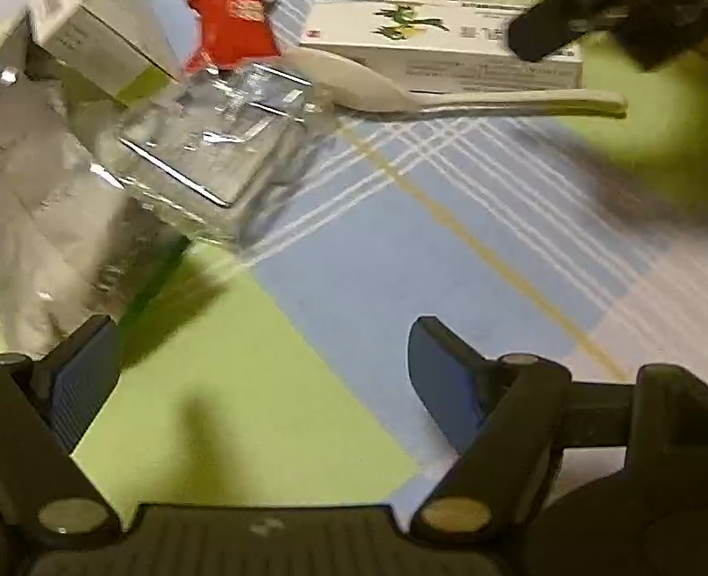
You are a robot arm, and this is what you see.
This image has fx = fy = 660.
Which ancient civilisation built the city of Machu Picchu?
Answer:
The Inca civilisation built Machu Picchu.
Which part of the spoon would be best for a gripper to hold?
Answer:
Its long, thin handle
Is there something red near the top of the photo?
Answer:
Yes, there is a red item near the top.
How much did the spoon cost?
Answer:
The photo can't tell us
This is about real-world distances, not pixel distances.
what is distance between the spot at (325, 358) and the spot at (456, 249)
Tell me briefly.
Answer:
6.0 centimetres or so.
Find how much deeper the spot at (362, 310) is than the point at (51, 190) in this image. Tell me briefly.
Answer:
Looks like 3.2 centimetres.
